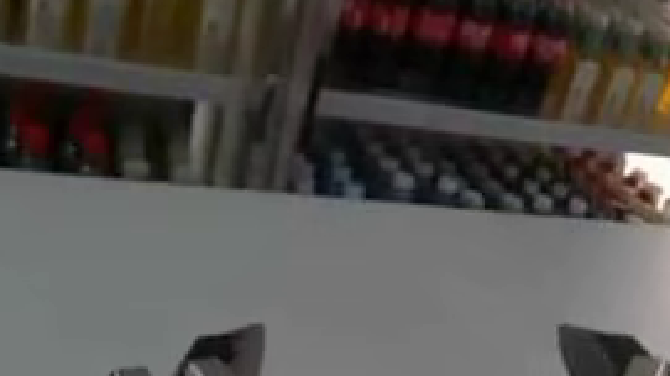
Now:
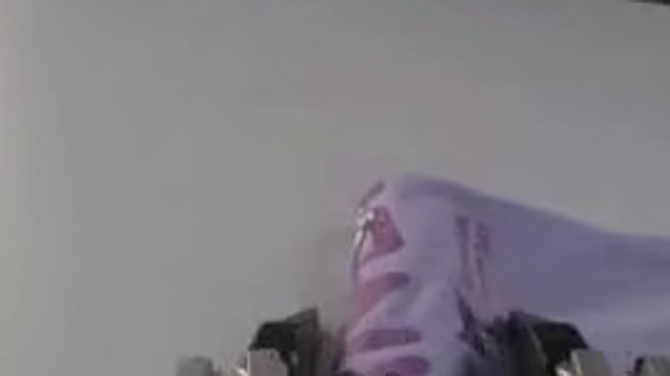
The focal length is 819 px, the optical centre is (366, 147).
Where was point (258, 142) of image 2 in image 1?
out of view
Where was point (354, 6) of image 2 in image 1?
out of view
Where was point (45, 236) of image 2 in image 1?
out of view
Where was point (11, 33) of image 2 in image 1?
out of view
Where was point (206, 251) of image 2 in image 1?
out of view
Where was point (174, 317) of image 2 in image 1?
out of view
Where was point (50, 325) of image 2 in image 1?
out of view
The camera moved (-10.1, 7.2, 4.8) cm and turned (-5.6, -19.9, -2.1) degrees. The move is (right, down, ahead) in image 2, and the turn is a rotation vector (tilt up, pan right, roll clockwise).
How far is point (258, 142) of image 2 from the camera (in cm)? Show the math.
Match in image 1: out of view, so can't triangulate
Estimated depth ≈ 33.5 cm
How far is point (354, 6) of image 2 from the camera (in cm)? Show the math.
Match in image 1: out of view, so can't triangulate
Estimated depth ≈ 48.5 cm
